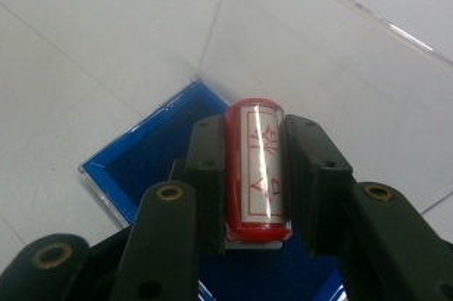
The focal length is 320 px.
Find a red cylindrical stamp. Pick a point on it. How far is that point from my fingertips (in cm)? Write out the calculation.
Where the fingertips would meet: pixel (251, 143), depth ≈ 11.2 cm
Red cylindrical stamp: pixel (258, 219), depth ≈ 8.6 cm
Forward = object depth - fingertip depth = 8.6 - 11.2 = -2.6 cm
Right of the fingertips ≈ 0.0 cm
Down from the fingertips ≈ 1.9 cm
Straight-line distance = √(forward² + right² + down²) = √((-2.6)² + 0.0² + 1.9²) = 3.2 cm
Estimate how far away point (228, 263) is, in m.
0.149
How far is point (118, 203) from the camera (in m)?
0.161
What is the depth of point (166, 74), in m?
0.219
